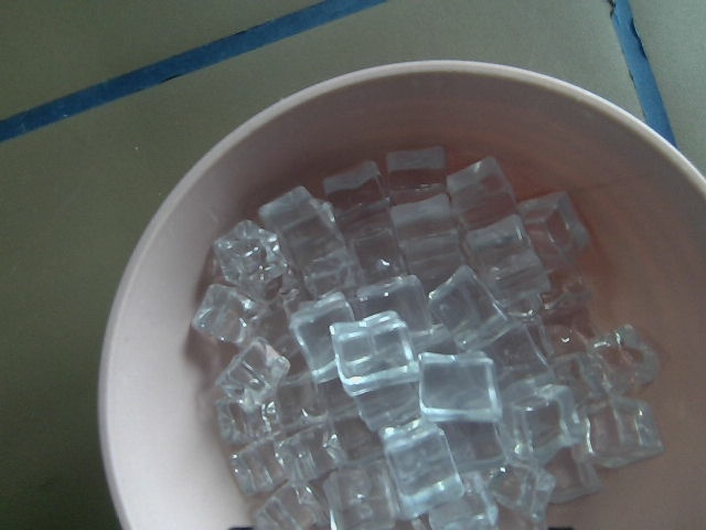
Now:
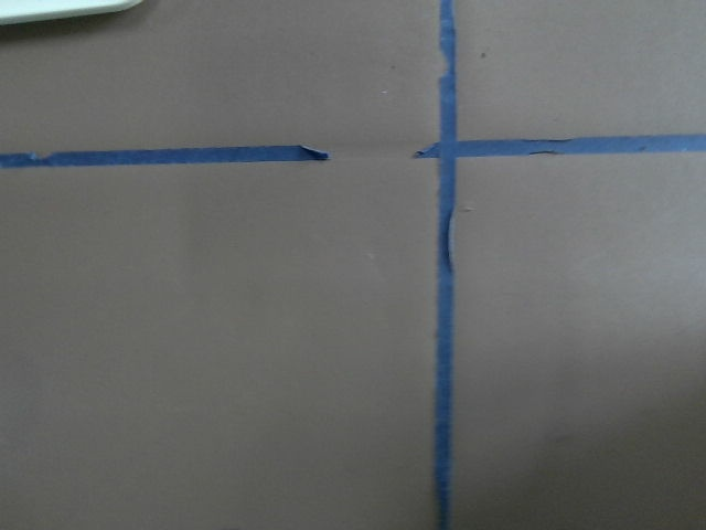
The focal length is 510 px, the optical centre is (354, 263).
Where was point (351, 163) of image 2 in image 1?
out of view
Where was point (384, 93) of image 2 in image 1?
out of view
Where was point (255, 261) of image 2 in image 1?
out of view
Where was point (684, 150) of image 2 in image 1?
[63, 115]
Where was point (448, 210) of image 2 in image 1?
out of view
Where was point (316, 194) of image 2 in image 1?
out of view
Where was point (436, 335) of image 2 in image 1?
out of view
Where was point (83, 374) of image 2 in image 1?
out of view
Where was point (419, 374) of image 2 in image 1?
out of view
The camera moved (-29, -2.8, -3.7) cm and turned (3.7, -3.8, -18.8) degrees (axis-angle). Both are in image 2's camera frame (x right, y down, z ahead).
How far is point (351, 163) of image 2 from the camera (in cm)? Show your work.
Match in image 1: out of view, so can't triangulate
Depth by eye: about 31.5 cm
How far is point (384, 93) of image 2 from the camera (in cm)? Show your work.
Match in image 1: out of view, so can't triangulate
Depth by eye: about 31.6 cm
